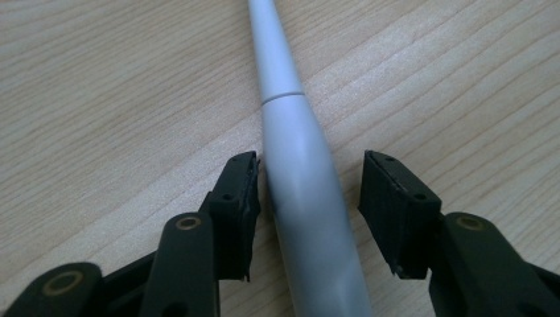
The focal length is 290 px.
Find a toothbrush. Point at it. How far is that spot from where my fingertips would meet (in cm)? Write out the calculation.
Where the fingertips would meet: pixel (304, 177), depth ≈ 11.4 cm
Toothbrush: pixel (317, 245), depth ≈ 7.7 cm
Forward = object depth − fingertip depth = 7.7 − 11.4 = -3.7 cm
Right of the fingertips ≈ 0.0 cm
Down from the fingertips ≈ 1.6 cm
Total distance = √(forward² + right² + down²) = √((-3.7)² + 0.0² + 1.6²) = 4.0 cm
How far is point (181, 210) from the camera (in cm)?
11.2
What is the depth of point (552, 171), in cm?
11.0
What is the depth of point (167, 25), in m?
0.118
